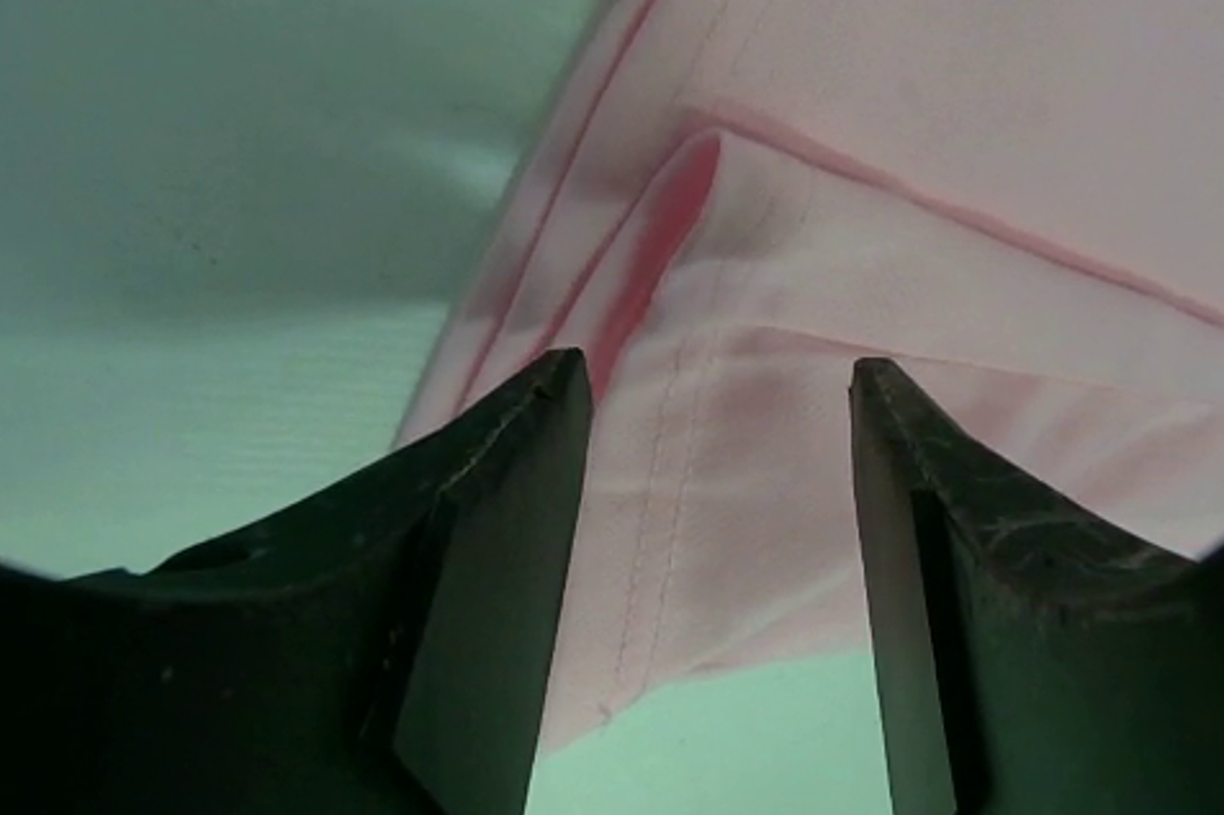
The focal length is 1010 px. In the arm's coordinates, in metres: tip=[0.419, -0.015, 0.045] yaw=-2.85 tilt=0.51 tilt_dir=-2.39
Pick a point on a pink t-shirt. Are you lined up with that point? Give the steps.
Pink t-shirt: pixel (1107, 24)
Spot straight below the gripper: (660, 293)
Gap right in the picture ≈ 0.084 m
Gap up in the picture ≈ 0.030 m
Picture right, in the arm's axes = (cos(yaw), sin(yaw)) = (cos(-2.85), sin(-2.85)) = (-0.958, -0.287)
Picture up, in the arm's axes = (-sin(yaw), cos(yaw)) = (0.287, -0.958)
Move = gap right × picture right + gap up × picture up = 0.084 × (-0.958, -0.287) + 0.030 × (0.287, -0.958) = (-0.072, -0.053) m
Target = tip + move = (0.419, -0.015) + (-0.072, -0.053) = (0.347, -0.068) m
Distance to move = √((-0.072)² + (-0.053)²) = 0.089 m
Lined up (within 0.02 m)? 0.089 ≥ 0.02, so no
